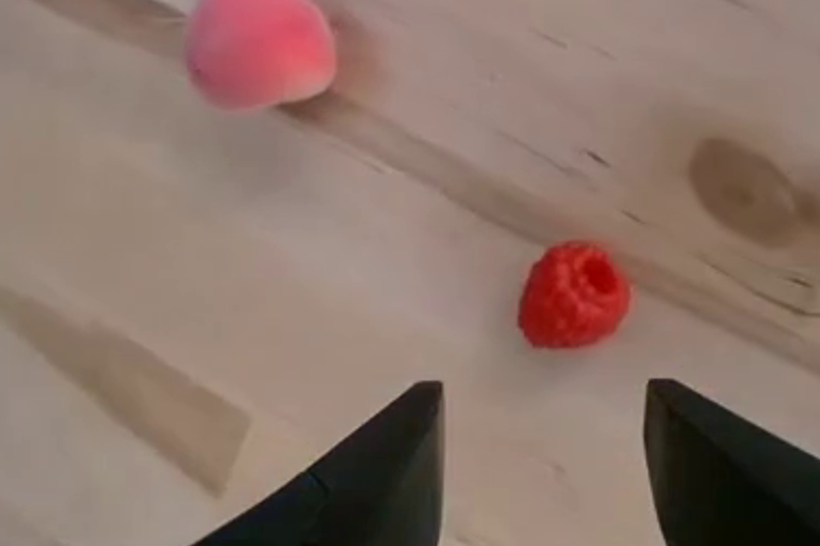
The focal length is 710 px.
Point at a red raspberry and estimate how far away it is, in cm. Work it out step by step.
Location: (577, 299)
Edges: (575, 240), (575, 349)
Size in pixels = 349 - 240 = 109 px
Real size: about 2.4 cm
Distance from the camera = focal length * real size / size in pixels = 710 * 2.4 / 109 = 15.6 cm
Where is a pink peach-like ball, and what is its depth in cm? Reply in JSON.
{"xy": [259, 40], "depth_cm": 15.3}
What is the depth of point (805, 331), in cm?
15.8
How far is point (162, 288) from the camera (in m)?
0.202
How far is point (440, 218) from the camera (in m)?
0.176
